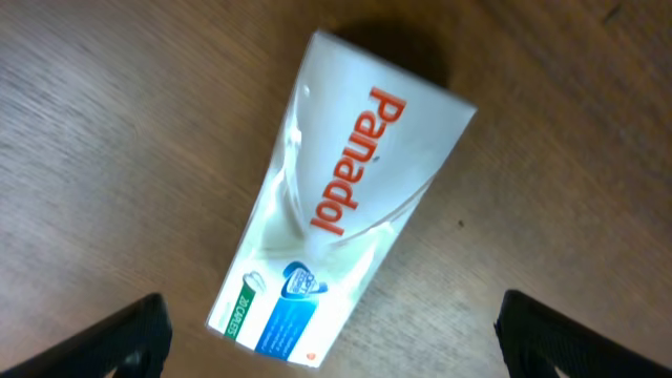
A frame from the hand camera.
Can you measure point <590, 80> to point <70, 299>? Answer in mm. 249 mm
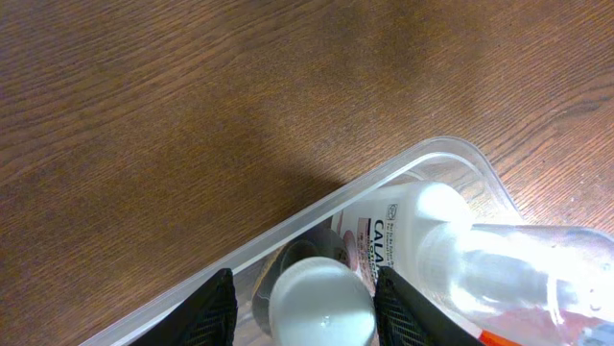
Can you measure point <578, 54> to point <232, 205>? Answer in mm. 304 mm
